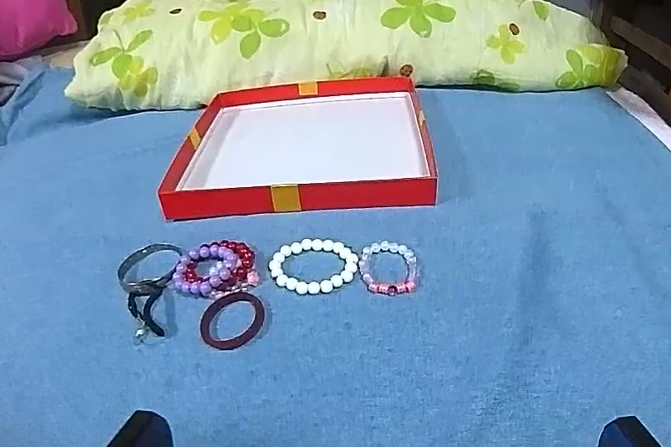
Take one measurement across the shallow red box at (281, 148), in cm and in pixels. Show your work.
Physical size ≈ 28.6 cm
Edges: (175, 155), (430, 139)
Apparent size = √((430 - 175)² + (155 - 139)²) = 256 px
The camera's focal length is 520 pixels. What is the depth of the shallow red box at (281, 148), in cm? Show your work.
Depth = focal length × physical size / apparent size = 520 × 28.6 / 256 = 58.1 cm
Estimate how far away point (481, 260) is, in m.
0.414
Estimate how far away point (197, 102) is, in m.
0.678
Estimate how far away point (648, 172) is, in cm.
52.5
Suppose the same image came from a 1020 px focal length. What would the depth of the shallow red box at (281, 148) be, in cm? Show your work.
Depth = focal length × physical size / apparent size = 1020 × 28.6 / 256 = 114.0 cm
